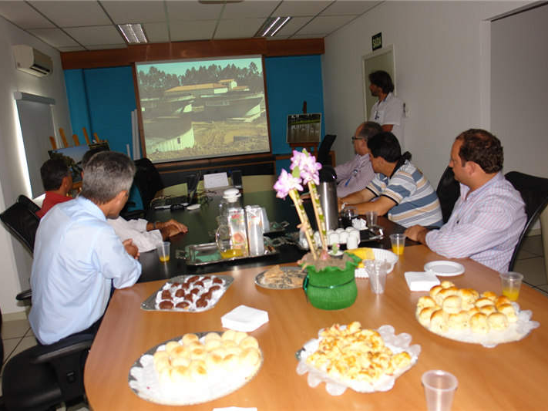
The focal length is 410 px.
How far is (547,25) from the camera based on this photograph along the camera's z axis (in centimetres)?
410

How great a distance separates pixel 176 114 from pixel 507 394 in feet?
22.8

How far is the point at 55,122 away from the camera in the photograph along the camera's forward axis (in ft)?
19.7

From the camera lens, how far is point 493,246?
5.94 ft

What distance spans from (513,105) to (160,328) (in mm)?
4047

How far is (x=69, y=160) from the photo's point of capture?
17.1 feet

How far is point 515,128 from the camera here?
162 inches

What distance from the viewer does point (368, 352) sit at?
40.4 inches

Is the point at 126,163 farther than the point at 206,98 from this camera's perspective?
No

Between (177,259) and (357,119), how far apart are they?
16.7ft

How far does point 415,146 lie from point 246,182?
83.1 inches

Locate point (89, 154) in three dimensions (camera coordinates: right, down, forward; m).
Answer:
(-1.48, -0.41, 3.30)

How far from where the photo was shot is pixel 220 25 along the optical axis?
232 inches

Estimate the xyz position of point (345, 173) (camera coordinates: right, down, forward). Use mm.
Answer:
(819, -370, 4703)

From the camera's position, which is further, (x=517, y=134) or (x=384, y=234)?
(x=517, y=134)

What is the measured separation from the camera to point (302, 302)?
4.82 ft

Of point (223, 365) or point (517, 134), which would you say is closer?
point (223, 365)

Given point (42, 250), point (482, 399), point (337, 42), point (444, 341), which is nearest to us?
point (482, 399)

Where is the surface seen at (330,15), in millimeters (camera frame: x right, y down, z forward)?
(788, -2665, 5762)

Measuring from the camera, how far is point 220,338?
117 centimetres

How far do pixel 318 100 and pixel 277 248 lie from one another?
635 cm

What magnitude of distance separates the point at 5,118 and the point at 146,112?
308cm

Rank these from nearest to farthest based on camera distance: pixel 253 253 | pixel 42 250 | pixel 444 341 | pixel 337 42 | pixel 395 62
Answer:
1. pixel 444 341
2. pixel 42 250
3. pixel 253 253
4. pixel 395 62
5. pixel 337 42
